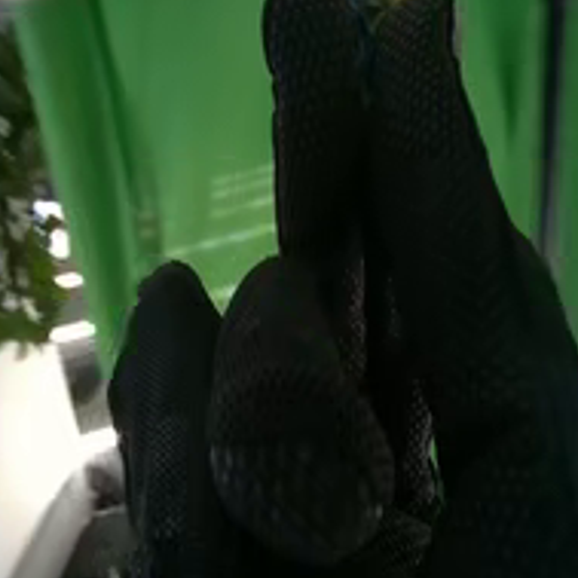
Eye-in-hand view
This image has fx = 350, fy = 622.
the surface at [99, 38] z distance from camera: 1.2 m
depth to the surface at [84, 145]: 1.2 m
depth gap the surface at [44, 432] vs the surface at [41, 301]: 0.3 m
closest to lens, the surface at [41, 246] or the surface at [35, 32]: The surface at [35, 32]
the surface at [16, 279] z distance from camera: 2.2 m
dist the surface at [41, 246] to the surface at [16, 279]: 0.2 m
